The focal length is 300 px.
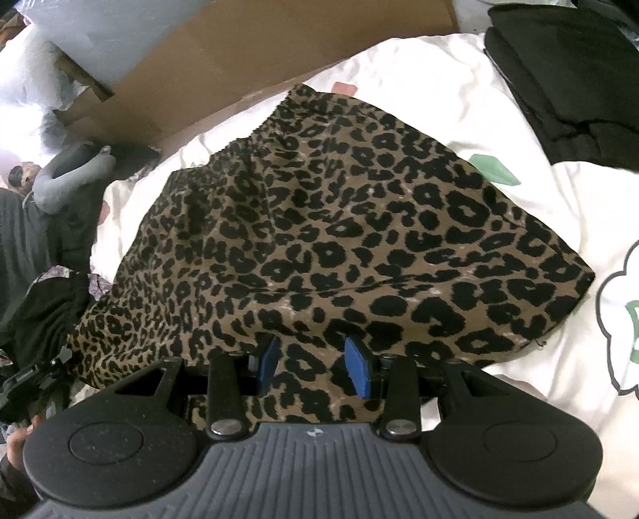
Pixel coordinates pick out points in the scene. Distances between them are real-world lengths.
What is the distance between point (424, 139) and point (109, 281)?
0.554m

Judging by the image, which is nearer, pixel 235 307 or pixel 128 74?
pixel 235 307

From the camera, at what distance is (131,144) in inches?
26.19

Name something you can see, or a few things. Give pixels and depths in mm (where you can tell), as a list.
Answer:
- leopard-print garment [320, 240]: 246 mm
- grey rounded cushion [68, 176]
- white bedspread [459, 100]: 246 mm
- brown cardboard box [240, 52]: 426 mm

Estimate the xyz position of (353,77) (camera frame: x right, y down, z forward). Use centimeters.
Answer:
(4.9, -27.0, 34.8)

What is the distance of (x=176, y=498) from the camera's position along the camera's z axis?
0.035m

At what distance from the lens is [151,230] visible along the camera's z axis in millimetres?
366

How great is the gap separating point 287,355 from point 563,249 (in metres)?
0.214

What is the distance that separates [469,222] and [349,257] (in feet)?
0.325

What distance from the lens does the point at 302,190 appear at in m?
0.289

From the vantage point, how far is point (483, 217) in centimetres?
19.8

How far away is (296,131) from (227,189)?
0.109 metres

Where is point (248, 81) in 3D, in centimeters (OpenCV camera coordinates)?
(-13.8, -37.7, 49.0)

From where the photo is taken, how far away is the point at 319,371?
207 millimetres

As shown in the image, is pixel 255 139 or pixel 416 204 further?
pixel 255 139

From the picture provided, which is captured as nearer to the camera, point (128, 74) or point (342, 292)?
point (342, 292)

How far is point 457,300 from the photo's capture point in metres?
0.161

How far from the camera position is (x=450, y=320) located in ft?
0.530
